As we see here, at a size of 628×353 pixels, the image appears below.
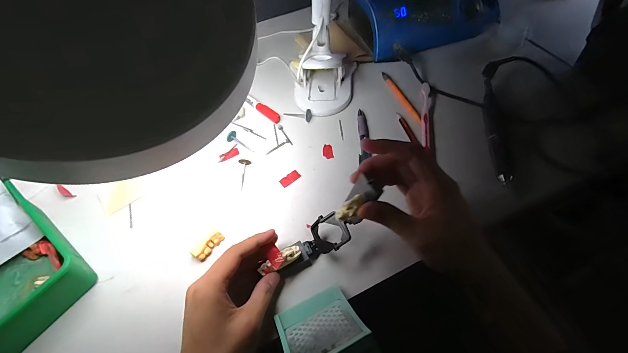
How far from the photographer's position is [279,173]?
41.2 centimetres

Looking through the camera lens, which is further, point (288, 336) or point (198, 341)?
point (288, 336)

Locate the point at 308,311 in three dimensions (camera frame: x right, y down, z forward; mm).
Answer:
(-6, 144, 309)

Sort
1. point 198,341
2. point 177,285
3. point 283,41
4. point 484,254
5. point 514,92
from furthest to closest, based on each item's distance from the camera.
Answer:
point 283,41 → point 514,92 → point 177,285 → point 484,254 → point 198,341

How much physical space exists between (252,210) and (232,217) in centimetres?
2.6

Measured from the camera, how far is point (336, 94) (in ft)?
1.578

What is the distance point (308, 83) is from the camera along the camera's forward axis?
1.618 feet

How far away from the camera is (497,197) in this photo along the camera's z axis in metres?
0.384

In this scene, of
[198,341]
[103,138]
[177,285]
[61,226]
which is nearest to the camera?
[103,138]

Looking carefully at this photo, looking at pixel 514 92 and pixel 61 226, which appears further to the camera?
pixel 514 92

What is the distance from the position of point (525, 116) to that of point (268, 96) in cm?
40.1

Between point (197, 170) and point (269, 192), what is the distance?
119 mm

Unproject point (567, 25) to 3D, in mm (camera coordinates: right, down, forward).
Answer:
(574, -342, 656)

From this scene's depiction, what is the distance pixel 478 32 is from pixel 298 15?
0.346 metres

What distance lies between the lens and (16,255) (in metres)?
0.347

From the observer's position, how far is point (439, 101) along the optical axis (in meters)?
0.472

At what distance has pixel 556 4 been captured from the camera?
67.3 centimetres

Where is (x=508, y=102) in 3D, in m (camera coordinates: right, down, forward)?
(0.297, -0.113, 0.442)

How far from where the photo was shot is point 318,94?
48.1cm

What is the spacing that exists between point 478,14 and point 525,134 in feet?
0.893

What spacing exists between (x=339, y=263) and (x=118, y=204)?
12.12 inches

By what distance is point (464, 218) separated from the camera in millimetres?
253
